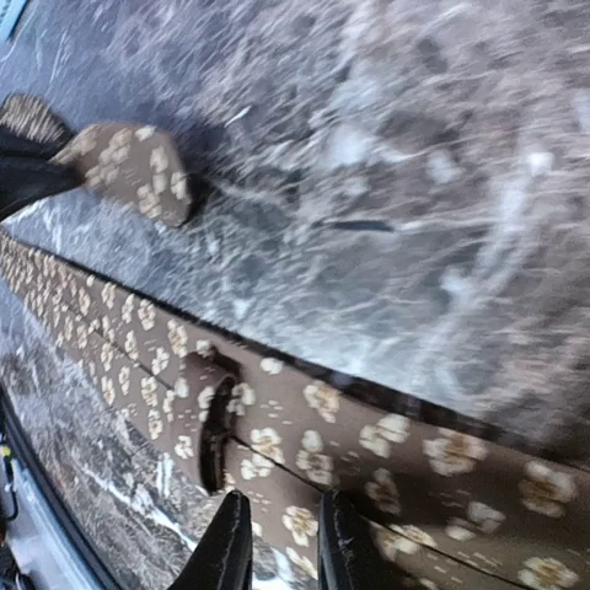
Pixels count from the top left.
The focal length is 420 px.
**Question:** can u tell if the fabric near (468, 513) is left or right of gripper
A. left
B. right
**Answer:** B. right

